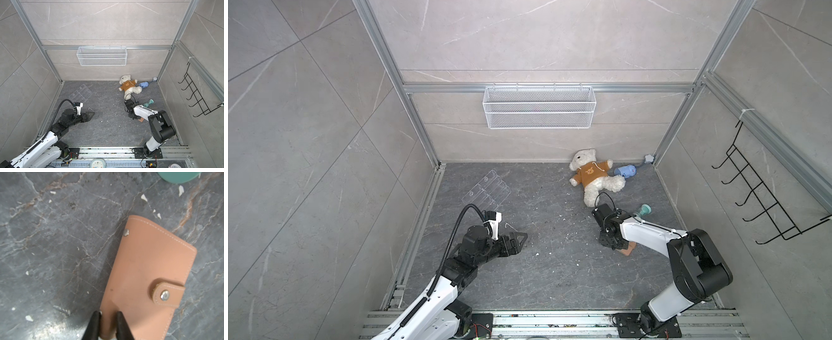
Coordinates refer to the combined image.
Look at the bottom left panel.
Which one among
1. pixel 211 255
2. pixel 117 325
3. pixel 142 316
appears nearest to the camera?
pixel 117 325

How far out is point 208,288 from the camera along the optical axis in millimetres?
144

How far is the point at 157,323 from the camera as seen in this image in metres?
0.106

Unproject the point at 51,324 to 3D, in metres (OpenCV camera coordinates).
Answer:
(-0.057, 0.060, 0.095)

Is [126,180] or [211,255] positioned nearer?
[126,180]

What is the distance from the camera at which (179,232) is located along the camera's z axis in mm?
124

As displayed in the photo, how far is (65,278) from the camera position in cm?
9.5

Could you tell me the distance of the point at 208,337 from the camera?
0.153m

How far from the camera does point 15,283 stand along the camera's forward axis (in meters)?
0.085

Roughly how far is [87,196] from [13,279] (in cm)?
9.3

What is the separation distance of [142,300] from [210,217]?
13.2cm

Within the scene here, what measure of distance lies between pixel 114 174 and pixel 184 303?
164 mm

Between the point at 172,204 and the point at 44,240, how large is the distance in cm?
13.5

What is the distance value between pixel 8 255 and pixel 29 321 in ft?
0.188

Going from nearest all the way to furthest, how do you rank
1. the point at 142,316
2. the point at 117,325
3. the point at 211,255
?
the point at 117,325, the point at 142,316, the point at 211,255

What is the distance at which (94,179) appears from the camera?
0.095 metres

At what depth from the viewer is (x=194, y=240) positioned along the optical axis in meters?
0.131

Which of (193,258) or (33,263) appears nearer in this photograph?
(33,263)

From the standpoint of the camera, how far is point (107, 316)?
0.087 m

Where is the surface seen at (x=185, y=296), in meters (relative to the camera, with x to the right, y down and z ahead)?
(0.094, 0.048, 0.135)

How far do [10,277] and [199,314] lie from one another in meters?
0.222

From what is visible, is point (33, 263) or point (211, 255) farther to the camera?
point (211, 255)

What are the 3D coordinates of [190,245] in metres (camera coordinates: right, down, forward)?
(0.081, -0.010, 0.110)
